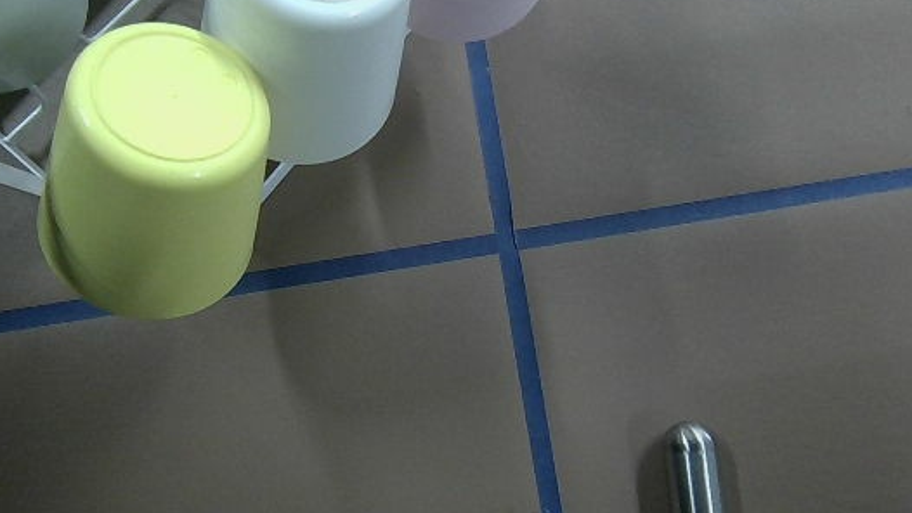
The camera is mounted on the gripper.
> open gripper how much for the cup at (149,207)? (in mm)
About 61 mm, judging by the image.
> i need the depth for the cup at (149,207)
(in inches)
Roughly 9.1 in.
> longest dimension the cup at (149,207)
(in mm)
It measures roughly 98 mm.
